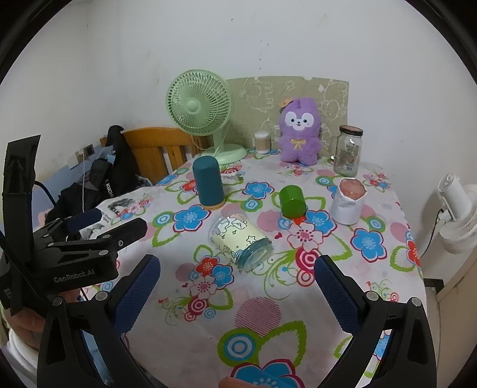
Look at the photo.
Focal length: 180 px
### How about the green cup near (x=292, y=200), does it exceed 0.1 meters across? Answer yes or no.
no

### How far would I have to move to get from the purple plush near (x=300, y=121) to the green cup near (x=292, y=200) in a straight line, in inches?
Straight line: 12.3 inches.

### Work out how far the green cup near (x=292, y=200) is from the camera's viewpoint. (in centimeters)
Maybe 33.0 centimeters.

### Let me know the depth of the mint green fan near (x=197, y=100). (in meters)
Looks like 0.454 meters.

